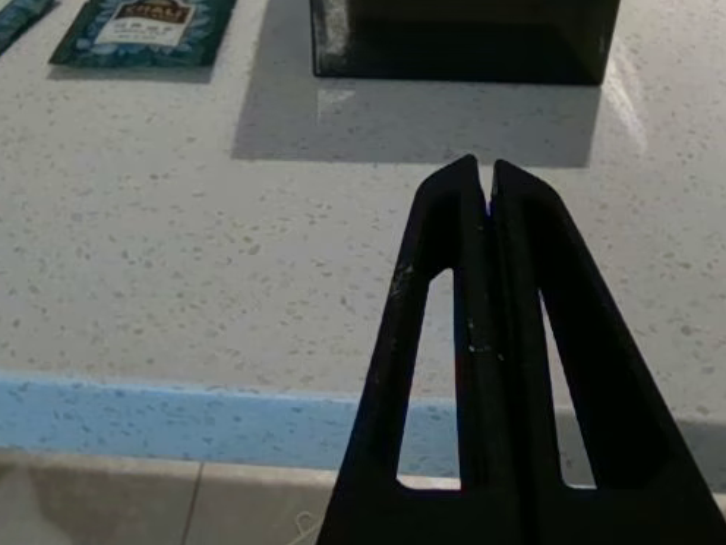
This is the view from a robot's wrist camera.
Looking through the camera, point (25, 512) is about 1.28 metres away.
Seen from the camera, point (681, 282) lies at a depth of 0.33 metres.
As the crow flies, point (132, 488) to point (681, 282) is 1.09 metres.
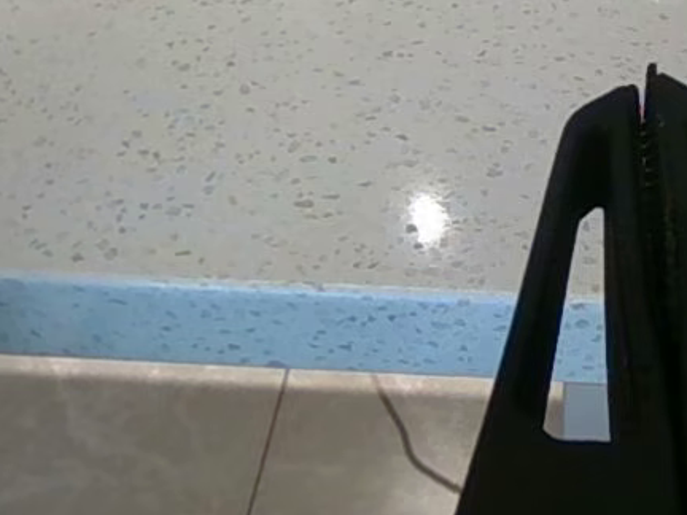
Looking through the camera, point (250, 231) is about 0.32 metres away.
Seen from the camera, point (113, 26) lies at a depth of 0.39 metres.
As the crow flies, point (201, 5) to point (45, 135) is 0.08 metres.
